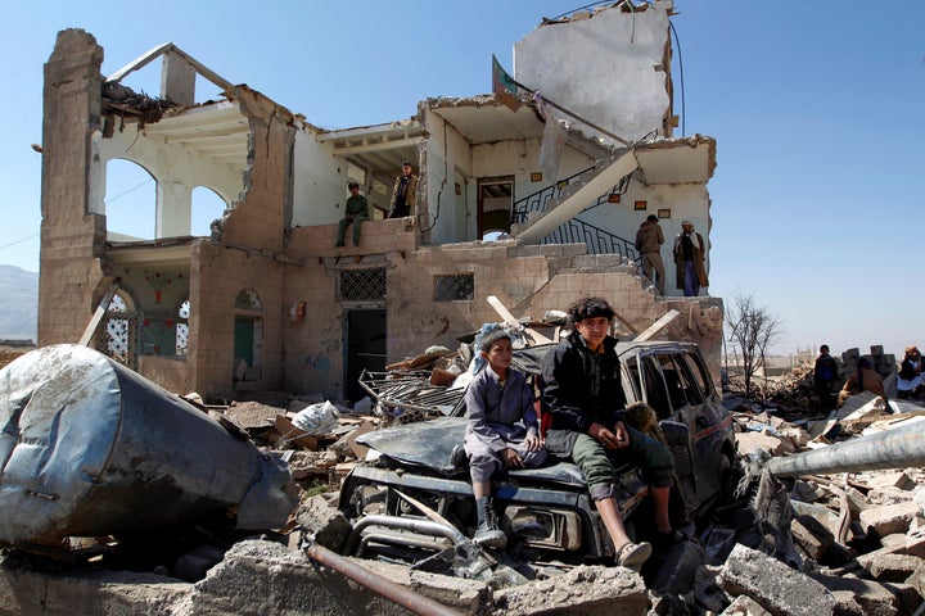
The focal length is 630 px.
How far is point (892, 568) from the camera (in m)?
4.379
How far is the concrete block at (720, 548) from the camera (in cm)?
462.5
